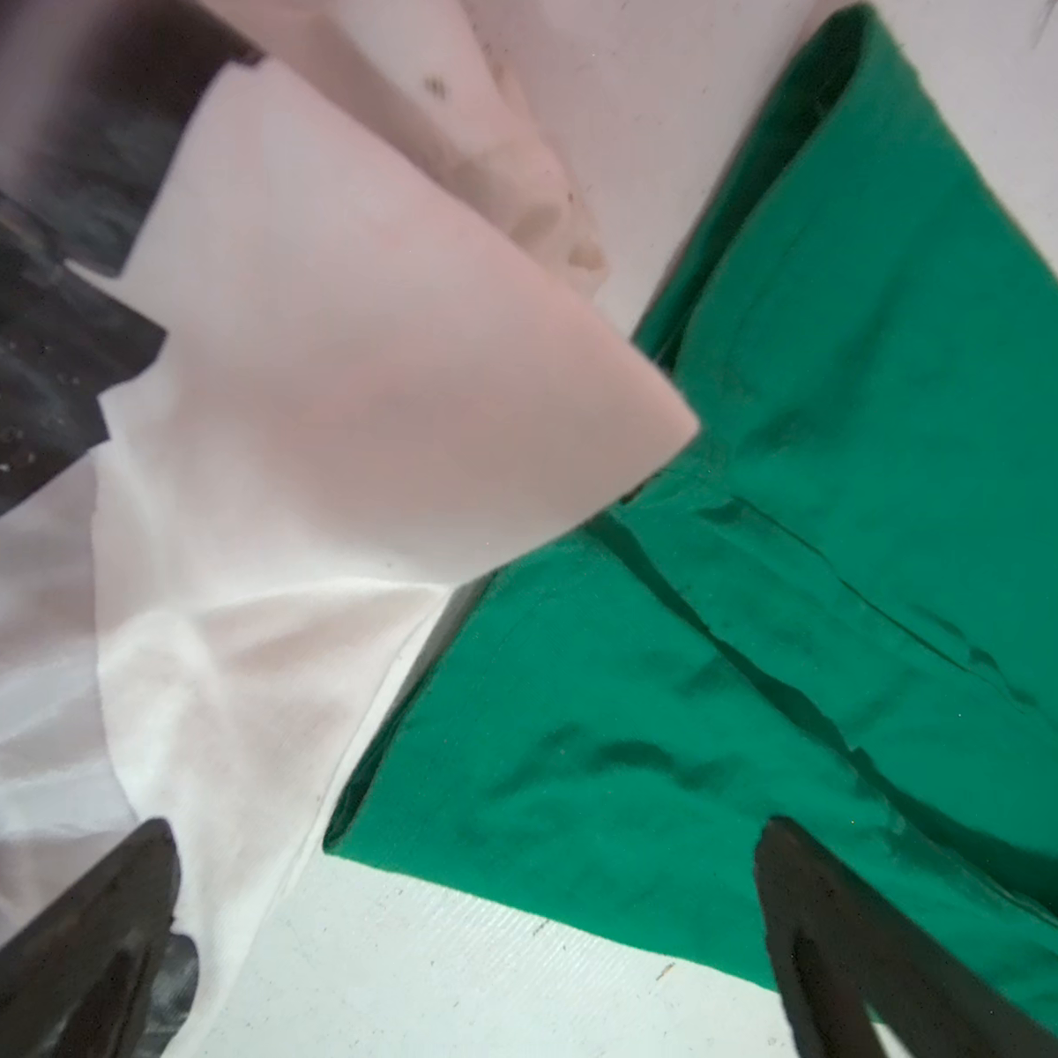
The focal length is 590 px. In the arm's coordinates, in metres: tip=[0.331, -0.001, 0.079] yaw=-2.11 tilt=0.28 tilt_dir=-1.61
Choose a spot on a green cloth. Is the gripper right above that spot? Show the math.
Green cloth: pixel (916, 626)
Where the gripper would land: (395, 638)
Error right in the picture ≈ 0.178 m
Error up in the picture ≈ -0.018 m, ignoring height (the point only appears above the landing spot because of the viewpoint)
Picture right, in the arm's axes = (cos(yaw), sin(yaw)) = (cos(-2.11), sin(-2.11)) = (-0.513, -0.858)
Picture up, in the arm's axes = (-sin(yaw), cos(yaw)) = (0.858, -0.513)
Move = error right * picture right + error up * picture up = 0.178 * (-0.513, -0.858) + (-0.018) * (0.858, -0.513) = (-0.107, -0.143) m
New position = tip + move = (0.331, -0.001) + (-0.107, -0.143) = (0.224, -0.144) m
Distance to move = sqrt((-0.107)^2 + (-0.143)^2) = 0.179 m
Lined up (within 0.02 m)? 0.179 >= 0.02, so no
